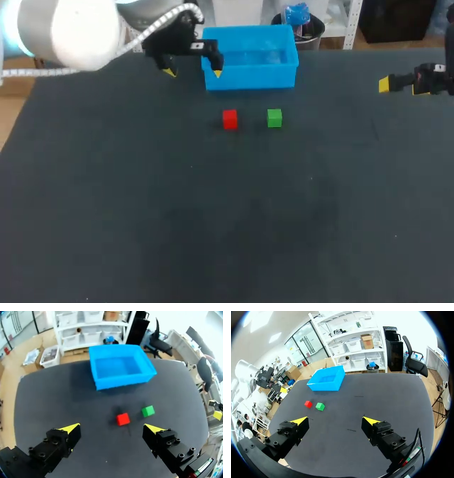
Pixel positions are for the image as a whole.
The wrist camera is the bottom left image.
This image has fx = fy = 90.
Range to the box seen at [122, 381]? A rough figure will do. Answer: 29 cm
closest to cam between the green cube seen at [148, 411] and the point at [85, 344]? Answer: The green cube seen at [148, 411]
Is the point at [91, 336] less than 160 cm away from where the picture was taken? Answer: Yes
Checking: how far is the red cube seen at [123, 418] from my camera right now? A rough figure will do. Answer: 25 cm
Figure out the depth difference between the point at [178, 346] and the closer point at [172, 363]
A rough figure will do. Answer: 149 cm
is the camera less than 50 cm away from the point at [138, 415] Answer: Yes
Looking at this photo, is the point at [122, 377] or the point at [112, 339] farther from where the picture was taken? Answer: The point at [112, 339]
